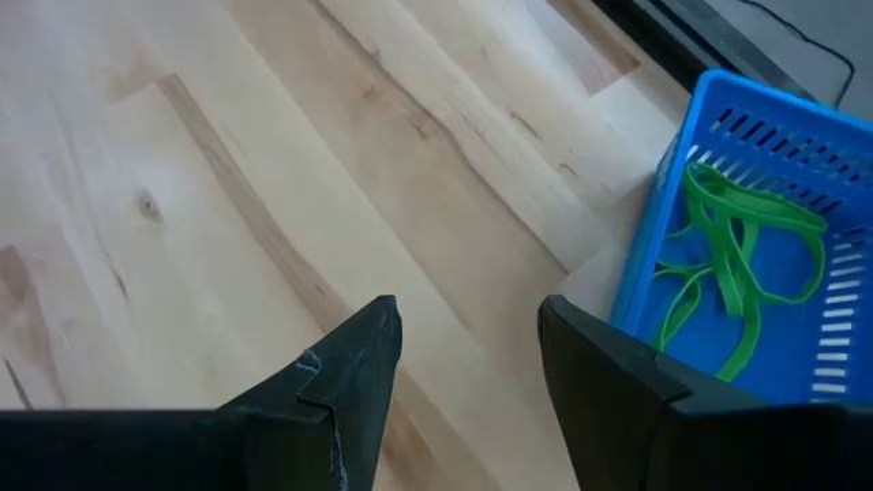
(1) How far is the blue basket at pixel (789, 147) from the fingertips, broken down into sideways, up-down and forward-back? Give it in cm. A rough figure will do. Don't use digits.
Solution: Right by fifteen centimetres, up by three centimetres, forward by ten centimetres.
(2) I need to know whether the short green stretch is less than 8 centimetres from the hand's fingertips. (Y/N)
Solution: N.
